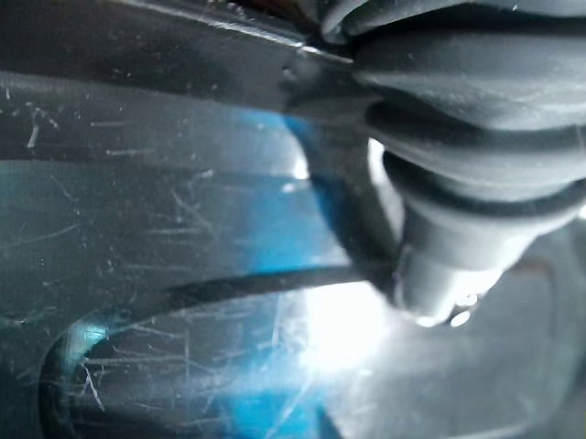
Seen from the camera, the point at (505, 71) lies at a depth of 0.051 metres.
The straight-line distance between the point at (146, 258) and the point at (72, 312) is 0.026 metres.
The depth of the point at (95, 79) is 0.074 metres.
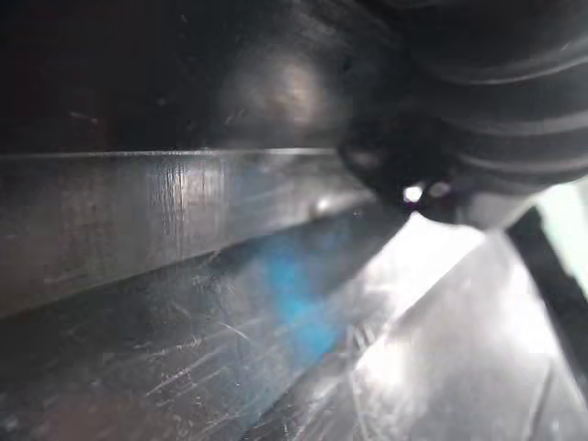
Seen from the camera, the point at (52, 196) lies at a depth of 0.049 metres.
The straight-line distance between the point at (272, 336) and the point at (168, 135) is 0.056 metres.
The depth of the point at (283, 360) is 0.076 metres.
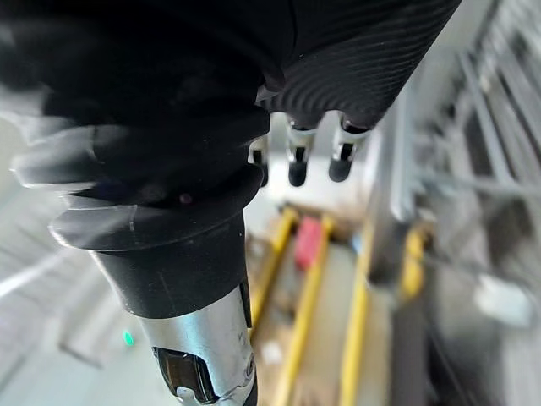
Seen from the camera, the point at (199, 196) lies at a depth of 0.062 metres.
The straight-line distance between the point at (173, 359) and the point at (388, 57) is 0.108 metres.
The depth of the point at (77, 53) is 0.041 metres.
